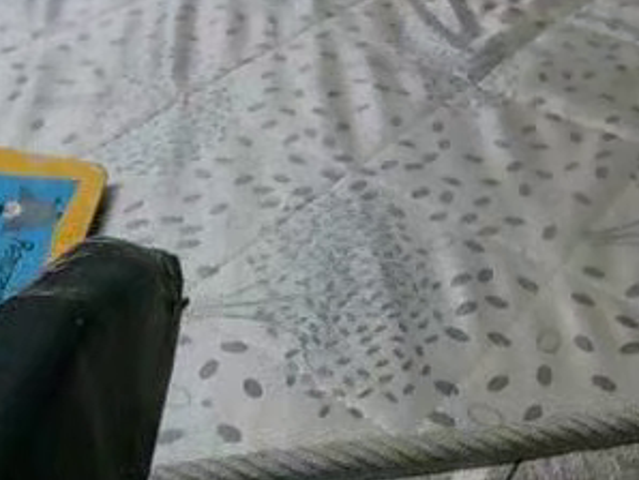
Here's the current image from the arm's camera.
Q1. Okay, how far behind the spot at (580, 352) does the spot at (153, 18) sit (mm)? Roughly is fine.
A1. 178 millimetres

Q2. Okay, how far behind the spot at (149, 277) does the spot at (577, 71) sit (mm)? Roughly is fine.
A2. 346 millimetres

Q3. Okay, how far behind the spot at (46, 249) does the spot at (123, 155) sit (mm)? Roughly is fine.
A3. 58 millimetres

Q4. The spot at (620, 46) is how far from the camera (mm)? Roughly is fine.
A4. 459 millimetres

